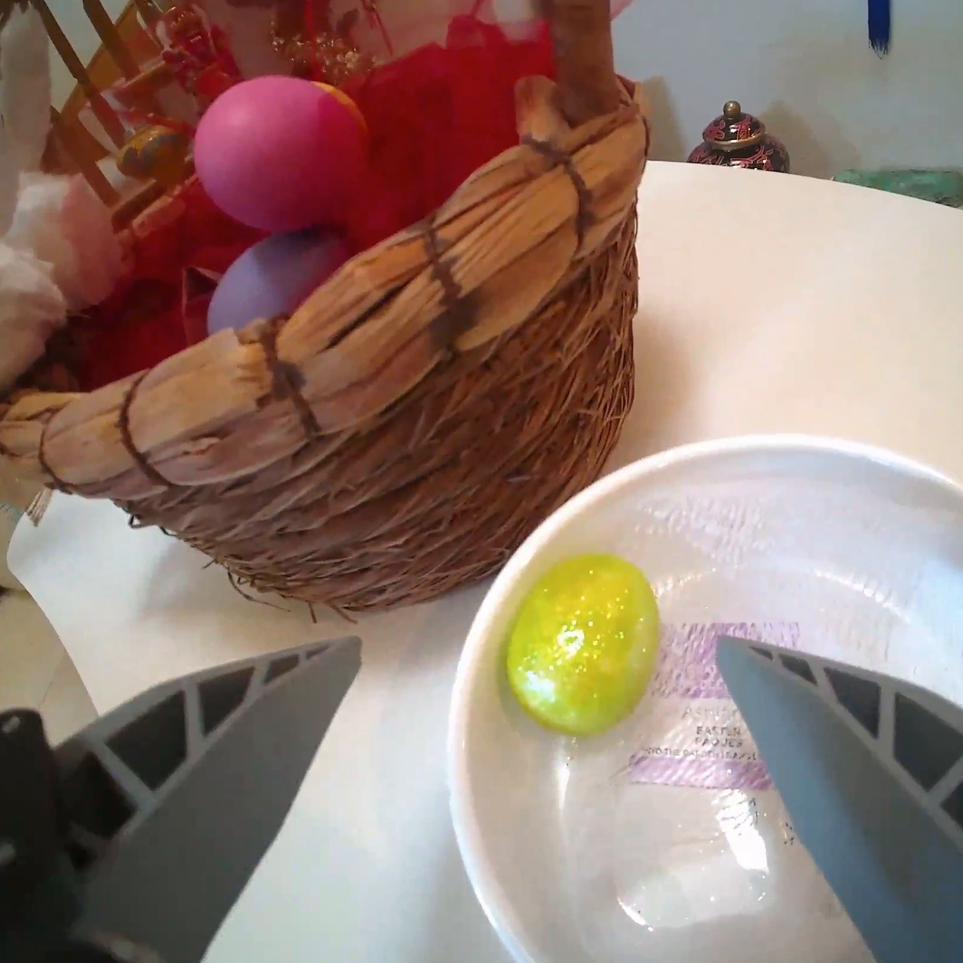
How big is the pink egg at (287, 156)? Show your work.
Actual size ≈ 4.2 cm
Endpoints: (196, 129), (359, 177)
Size in the image = √((359 - 196)² + (177 - 129)²) = 170 px
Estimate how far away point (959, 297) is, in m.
0.229
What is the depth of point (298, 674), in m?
0.091
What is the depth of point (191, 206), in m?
0.240
